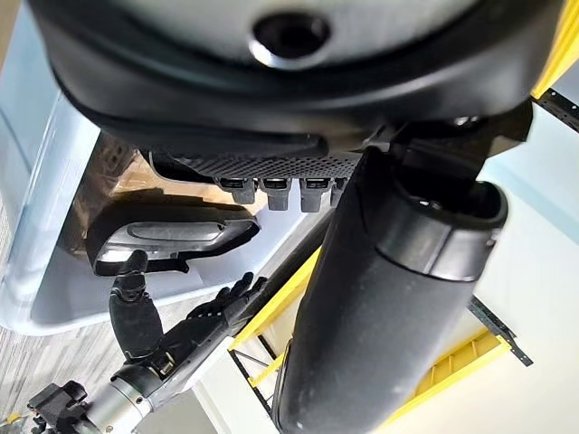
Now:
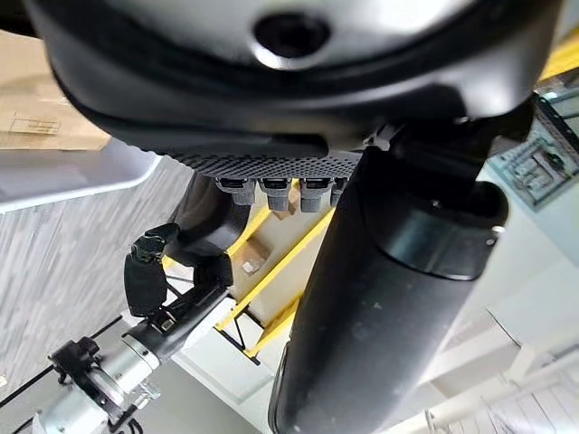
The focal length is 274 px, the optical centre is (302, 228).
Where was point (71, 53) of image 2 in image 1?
on the gripper
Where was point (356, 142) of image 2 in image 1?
on the gripper
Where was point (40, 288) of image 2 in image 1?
hidden
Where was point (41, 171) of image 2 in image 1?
[167, 273]
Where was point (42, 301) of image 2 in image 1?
hidden
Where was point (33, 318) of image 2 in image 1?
hidden
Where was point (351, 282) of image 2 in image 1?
on the gripper
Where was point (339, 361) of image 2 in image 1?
on the gripper
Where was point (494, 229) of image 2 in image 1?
on the gripper
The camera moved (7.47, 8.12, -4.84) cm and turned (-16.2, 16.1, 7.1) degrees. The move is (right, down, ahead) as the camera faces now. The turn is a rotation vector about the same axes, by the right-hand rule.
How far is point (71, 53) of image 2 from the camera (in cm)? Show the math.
In image 1: it moves with the camera, so can't triangulate
Depth by eye ≈ 5.0 cm
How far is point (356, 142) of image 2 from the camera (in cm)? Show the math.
In image 1: it moves with the camera, so can't triangulate
Depth by eye ≈ 7.2 cm
